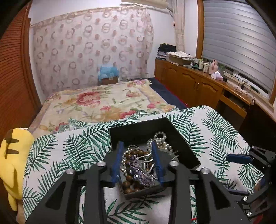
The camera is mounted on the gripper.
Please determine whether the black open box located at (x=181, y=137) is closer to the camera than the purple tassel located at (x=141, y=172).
no
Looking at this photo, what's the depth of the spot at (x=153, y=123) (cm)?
22.3 centimeters
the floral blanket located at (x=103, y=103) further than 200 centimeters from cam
no
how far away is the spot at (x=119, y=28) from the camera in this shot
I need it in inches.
53.5 inches
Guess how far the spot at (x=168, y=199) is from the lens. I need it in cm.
13.8 centimeters
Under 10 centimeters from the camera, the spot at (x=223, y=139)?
no
